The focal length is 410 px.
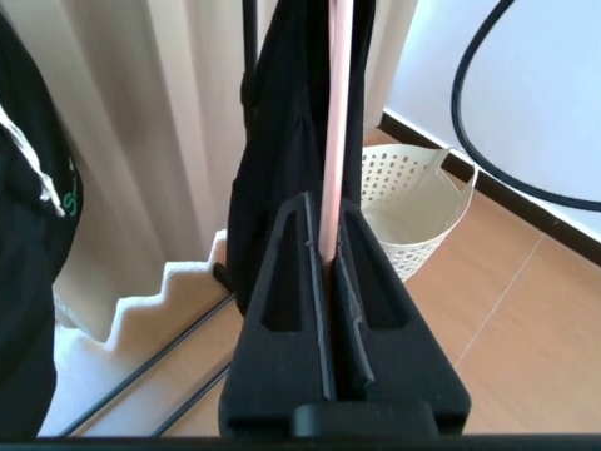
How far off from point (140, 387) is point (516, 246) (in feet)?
4.376

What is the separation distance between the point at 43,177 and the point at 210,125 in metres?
0.616

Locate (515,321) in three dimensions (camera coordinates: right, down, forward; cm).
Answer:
(68.6, 30.8, 132.6)

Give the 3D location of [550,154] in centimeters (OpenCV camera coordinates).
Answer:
(81.2, -23.1, 135.2)

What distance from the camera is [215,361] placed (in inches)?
45.70

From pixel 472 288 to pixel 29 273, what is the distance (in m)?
1.299

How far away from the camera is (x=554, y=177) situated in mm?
1393

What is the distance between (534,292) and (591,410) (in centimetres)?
37.2

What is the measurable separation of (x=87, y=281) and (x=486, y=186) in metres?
1.406

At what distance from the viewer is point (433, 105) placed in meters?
1.540

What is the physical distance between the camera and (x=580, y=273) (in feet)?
4.745

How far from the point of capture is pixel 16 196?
404 millimetres

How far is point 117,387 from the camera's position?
42.96 inches

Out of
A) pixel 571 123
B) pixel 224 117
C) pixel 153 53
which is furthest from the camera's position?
pixel 571 123

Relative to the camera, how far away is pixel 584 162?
1.299 m

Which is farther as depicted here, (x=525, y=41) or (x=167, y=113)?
(x=525, y=41)

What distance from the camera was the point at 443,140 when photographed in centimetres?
159.9

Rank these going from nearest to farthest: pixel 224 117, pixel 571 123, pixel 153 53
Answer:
pixel 153 53, pixel 224 117, pixel 571 123

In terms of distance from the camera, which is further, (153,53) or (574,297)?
(574,297)

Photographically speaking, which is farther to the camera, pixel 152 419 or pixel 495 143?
pixel 495 143

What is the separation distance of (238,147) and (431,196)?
25.04 inches

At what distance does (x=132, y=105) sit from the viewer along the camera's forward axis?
2.614 ft

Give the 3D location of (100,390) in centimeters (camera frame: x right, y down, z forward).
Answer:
(-54.7, 45.1, 109.3)
